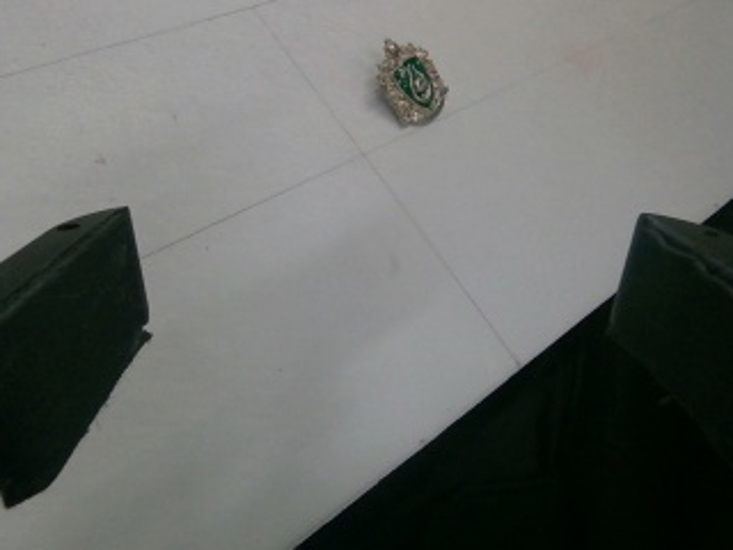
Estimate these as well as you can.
pixel of the small green-and-gold pendant ... <411, 85>
